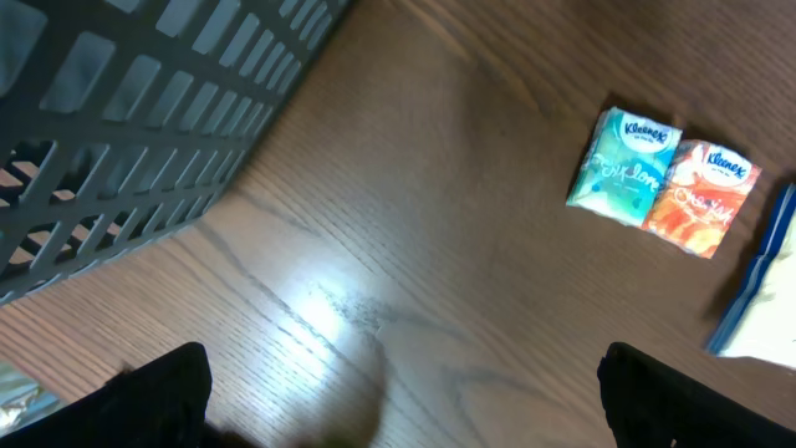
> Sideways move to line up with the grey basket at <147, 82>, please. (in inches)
3.8 inches to the left, more or less.
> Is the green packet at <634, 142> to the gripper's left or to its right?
The green packet at <634, 142>? right.
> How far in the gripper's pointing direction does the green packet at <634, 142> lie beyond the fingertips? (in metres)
Looks like 0.208 metres.
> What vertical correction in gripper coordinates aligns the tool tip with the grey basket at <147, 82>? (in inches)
Move 2.1 inches up.
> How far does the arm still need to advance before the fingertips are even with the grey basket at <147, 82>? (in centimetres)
About 9.1 centimetres, forward only.
